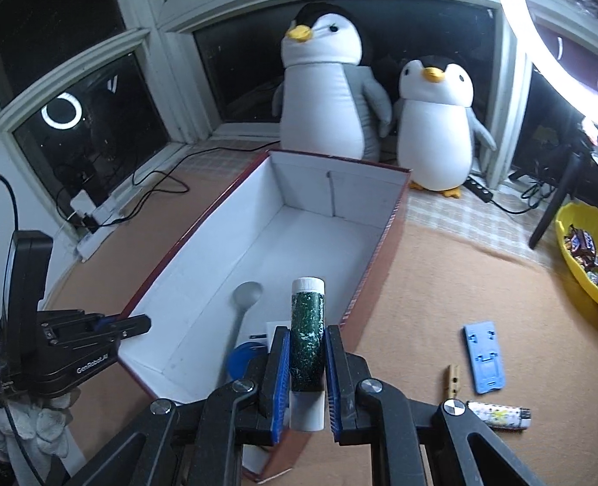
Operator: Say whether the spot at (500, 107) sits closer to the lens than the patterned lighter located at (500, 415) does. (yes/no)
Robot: No
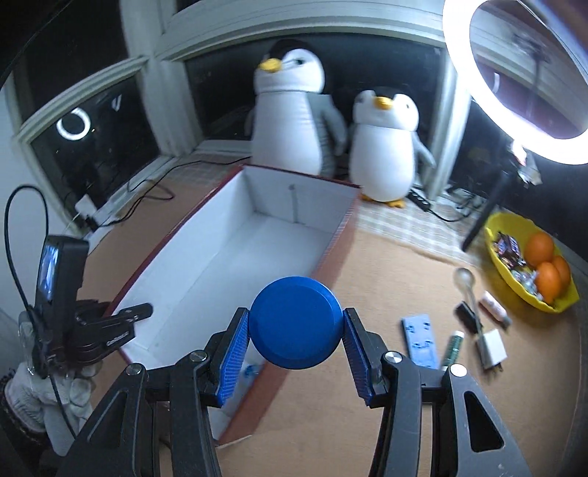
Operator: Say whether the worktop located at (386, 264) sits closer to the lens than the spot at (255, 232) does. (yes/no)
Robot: Yes
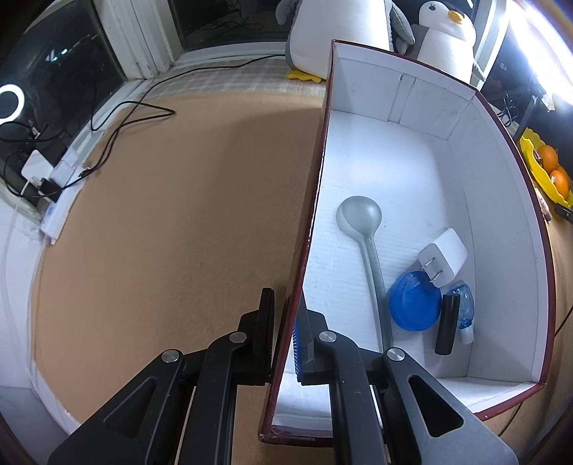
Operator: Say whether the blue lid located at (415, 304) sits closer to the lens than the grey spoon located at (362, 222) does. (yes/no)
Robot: Yes
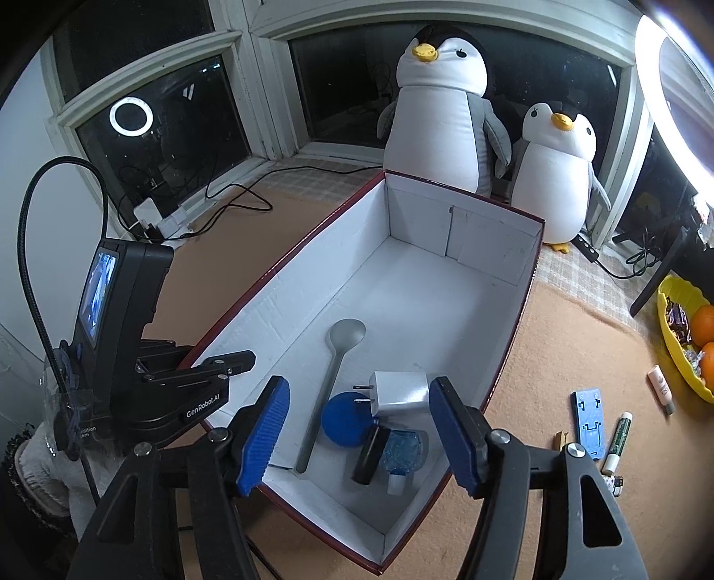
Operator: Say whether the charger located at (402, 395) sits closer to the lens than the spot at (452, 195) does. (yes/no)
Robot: Yes
